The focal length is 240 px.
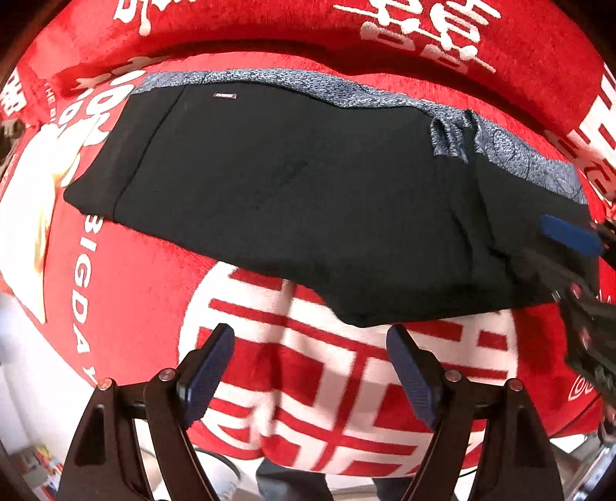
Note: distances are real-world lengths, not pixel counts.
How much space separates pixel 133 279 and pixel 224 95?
7.19 inches

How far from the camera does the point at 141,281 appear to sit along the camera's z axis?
6.36 inches

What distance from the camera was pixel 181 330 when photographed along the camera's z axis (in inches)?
6.28

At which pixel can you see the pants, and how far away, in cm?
[308, 200], 16.3 cm

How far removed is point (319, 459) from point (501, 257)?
9.02 inches

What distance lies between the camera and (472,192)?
149 mm

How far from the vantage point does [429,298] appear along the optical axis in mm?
146

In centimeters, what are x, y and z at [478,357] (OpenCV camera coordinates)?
(13.5, 7.9, 14.2)

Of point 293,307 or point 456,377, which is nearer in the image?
point 456,377

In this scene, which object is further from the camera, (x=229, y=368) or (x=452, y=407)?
(x=229, y=368)

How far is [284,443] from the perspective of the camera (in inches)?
6.56

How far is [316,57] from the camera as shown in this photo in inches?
8.91

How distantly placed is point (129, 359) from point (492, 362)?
0.316 meters

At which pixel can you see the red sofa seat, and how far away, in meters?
[127,308], 0.158 meters

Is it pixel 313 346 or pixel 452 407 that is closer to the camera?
pixel 452 407

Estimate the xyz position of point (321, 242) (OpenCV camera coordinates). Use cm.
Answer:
(0.8, -1.0, 15.6)

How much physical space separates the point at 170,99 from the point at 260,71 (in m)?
0.093

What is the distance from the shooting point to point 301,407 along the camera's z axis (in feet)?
0.542

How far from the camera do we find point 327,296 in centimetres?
15.2
